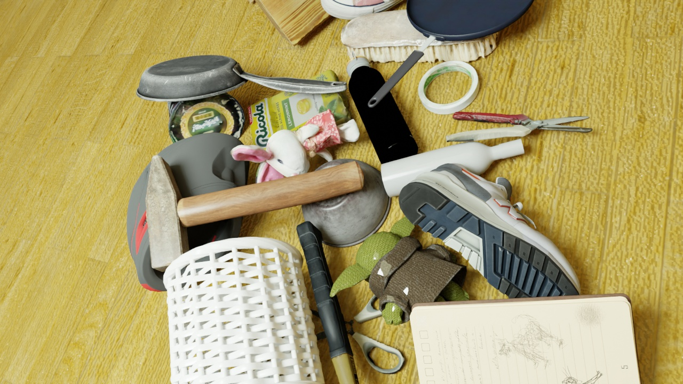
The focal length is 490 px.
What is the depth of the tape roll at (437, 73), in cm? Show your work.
Edges: (418, 87), (479, 87)
Physical size parallel to the image plane: about 9.7 cm
Apparent size = 479 - 418 = 61 px
Distance = focal length * physical size / apparent size = 490 * 9.7 / 61 = 77.9 cm
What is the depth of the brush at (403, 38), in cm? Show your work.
Edges: (340, 37), (497, 35)
Physical size parallel to the image plane: about 26.5 cm
Apparent size = sqrt((497 - 340)^2 + (37 - 35)^2) = 157 px
Distance = focal length * physical size / apparent size = 490 * 26.5 / 157 = 82.7 cm
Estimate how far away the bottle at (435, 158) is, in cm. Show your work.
Edges: (382, 181), (522, 145)
Physical size parallel to the image plane: about 20.6 cm
Apparent size = sqrt((522 - 382)^2 + (181 - 145)^2) = 145 px
Distance = focal length * physical size / apparent size = 490 * 20.6 / 145 = 69.6 cm
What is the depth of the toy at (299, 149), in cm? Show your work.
Edges: (246, 161), (353, 119)
Physical size parallel to the image plane: about 18.1 cm
Apparent size = sqrt((353 - 246)^2 + (161 - 119)^2) = 115 px
Distance = focal length * physical size / apparent size = 490 * 18.1 / 115 = 77.1 cm
